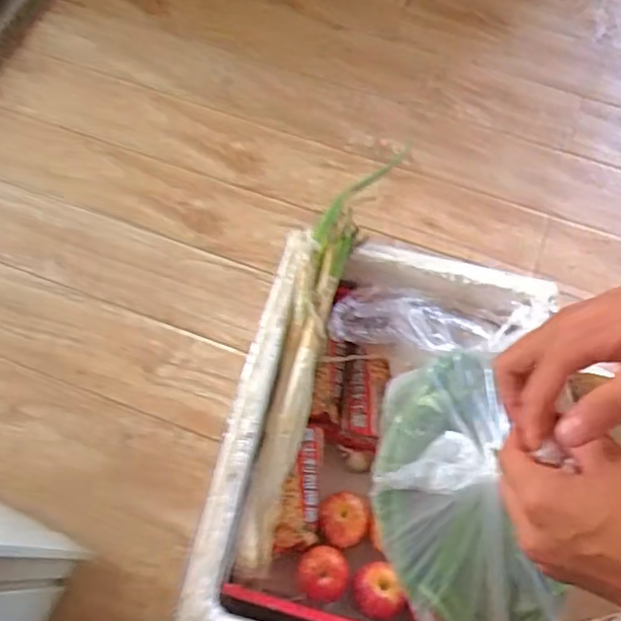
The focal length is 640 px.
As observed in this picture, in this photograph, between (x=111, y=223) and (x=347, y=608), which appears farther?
(x=111, y=223)

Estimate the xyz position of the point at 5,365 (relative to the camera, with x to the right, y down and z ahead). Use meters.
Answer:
(-0.485, 0.088, 1.022)

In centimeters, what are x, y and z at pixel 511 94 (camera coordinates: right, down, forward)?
(39.7, -42.5, 126.7)

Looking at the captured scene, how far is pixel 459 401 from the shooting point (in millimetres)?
549

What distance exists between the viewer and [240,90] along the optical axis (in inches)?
50.25

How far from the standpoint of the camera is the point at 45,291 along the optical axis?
1.083 m

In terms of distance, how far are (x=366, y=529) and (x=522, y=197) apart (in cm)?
67.0

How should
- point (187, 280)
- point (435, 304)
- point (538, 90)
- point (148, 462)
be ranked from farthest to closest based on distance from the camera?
point (538, 90)
point (187, 280)
point (148, 462)
point (435, 304)

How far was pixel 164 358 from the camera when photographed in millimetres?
1049

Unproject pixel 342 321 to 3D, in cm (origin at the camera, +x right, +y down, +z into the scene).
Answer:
(4.1, 1.4, 82.9)

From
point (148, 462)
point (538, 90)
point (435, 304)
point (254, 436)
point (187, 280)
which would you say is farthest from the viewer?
point (538, 90)

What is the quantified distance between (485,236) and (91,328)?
0.697 meters

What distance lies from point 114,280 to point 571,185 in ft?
2.728

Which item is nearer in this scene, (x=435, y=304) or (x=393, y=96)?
(x=435, y=304)

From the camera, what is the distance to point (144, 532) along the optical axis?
37.01 inches

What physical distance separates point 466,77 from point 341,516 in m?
0.909

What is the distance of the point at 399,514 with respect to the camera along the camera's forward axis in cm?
56.8

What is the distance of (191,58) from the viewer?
4.311 feet

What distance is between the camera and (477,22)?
1.344m

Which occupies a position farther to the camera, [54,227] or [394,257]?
[54,227]

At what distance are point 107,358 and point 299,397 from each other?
41.2 cm

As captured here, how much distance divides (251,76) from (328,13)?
0.232 meters

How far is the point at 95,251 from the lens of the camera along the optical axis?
1114 mm
